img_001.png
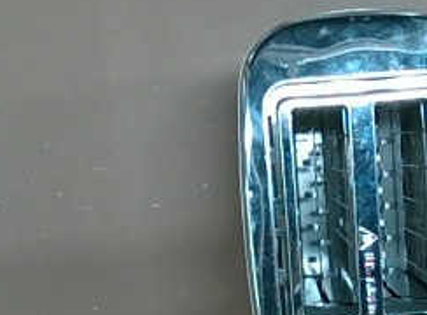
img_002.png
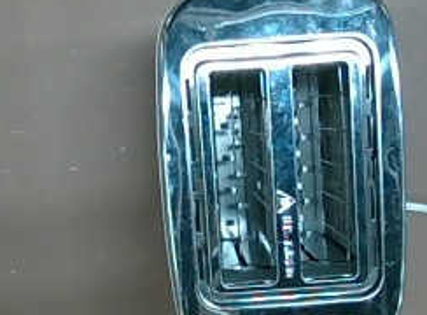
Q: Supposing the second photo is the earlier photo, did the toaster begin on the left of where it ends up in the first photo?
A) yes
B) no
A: A) yes
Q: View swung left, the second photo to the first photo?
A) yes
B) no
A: A) yes
